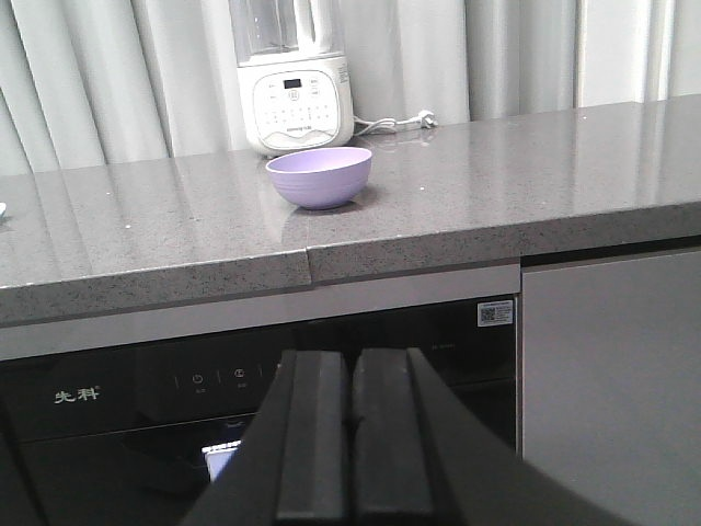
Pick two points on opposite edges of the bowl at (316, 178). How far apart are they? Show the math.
Real size ≈ 11.6 cm
Endpoints: (272, 182), (368, 174)
Size in the image = √((368 − 272)² + (182 − 174)²) = 96 px
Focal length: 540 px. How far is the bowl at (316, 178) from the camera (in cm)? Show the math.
Distance = focal length × real size ÷ size in the image = 540 × 11.6 ÷ 96 = 65.2 cm
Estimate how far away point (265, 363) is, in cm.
61.7
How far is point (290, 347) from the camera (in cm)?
61.2
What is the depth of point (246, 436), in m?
0.086
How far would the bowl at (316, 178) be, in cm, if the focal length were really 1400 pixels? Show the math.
Distance = focal length × real size ÷ size in the image = 1400 × 11.6 ÷ 96 = 169.2 cm
